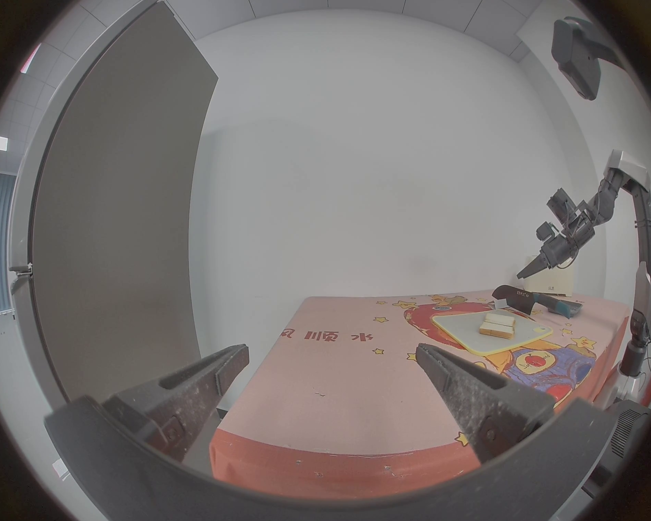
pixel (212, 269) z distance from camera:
0.690 m
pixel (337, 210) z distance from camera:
0.666 m
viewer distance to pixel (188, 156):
0.445 m
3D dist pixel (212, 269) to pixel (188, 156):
0.451 m
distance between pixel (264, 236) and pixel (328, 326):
0.441 m
